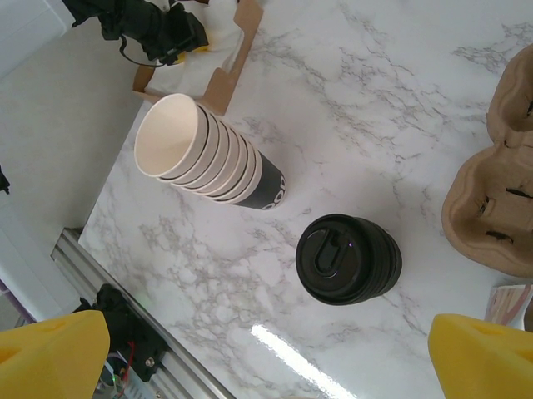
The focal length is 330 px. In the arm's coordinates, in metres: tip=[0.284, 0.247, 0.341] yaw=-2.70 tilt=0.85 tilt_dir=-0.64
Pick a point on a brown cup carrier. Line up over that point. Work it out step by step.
Brown cup carrier: at (487, 209)
Where the gripper would land: (406, 308)
Gap right in the image ≈ 0.090 m
Gap up in the image ≈ 0.094 m
Image right, in the arm's axes = (cos(yaw), sin(yaw)) = (cos(-2.70), sin(-2.70)) = (-0.904, -0.427)
Image up, in the arm's axes = (-sin(yaw), cos(yaw)) = (0.427, -0.904)
Move = gap right * image right + gap up * image up = 0.090 * (-0.904, -0.427) + 0.094 * (0.427, -0.904) = (-0.041, -0.123) m
Goal = tip + move = (0.284, 0.247) + (-0.041, -0.123) = (0.243, 0.124) m
Distance to move = sqrt((-0.041)^2 + (-0.123)^2) = 0.130 m
Already lined up (within 0.02 m)? 0.130 >= 0.02, so no
